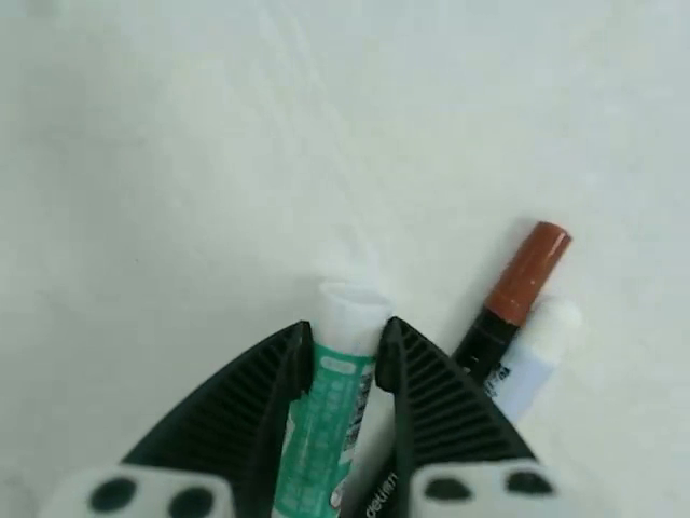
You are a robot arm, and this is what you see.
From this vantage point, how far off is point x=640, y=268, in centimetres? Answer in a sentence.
Seen from the camera, point x=640, y=268 lies at a depth of 13.0 cm.
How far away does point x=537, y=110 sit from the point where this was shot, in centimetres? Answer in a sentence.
Point x=537, y=110 sits 12.3 cm from the camera.
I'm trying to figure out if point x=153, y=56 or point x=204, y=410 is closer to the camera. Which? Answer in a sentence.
Comparing point x=153, y=56 and point x=204, y=410, the smaller distance from the camera belongs to point x=204, y=410.
